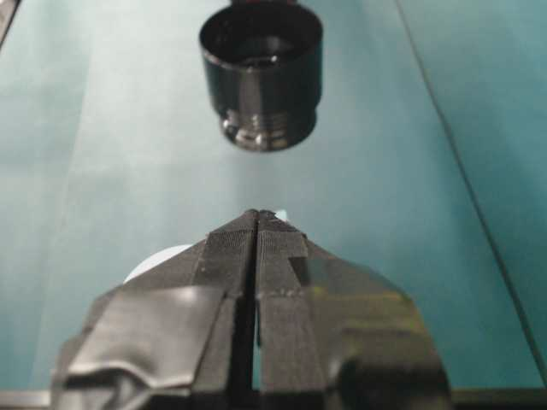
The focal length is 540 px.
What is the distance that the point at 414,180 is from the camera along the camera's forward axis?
0.438m

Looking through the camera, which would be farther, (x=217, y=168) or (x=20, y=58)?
(x=20, y=58)

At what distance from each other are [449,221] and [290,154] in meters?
0.148

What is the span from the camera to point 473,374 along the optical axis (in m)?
0.339

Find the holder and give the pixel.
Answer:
[262,72]

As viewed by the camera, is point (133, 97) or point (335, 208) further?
point (133, 97)

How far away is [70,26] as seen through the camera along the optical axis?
631mm

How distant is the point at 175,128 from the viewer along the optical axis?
505 mm

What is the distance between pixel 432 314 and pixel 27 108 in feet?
1.474

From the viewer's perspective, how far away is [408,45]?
541 mm

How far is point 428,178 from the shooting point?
1.435ft

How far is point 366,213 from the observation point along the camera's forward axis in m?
0.423

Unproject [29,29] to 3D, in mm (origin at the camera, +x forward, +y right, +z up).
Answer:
(637, -307, 242)

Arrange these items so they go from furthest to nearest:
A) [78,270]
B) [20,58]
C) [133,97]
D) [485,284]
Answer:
[20,58] > [133,97] > [78,270] > [485,284]

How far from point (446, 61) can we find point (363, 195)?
0.189 meters

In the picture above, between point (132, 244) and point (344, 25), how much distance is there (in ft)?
1.082

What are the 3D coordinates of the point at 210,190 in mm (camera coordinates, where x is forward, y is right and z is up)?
(454, -62, 34)

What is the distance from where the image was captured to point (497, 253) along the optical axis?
390 mm
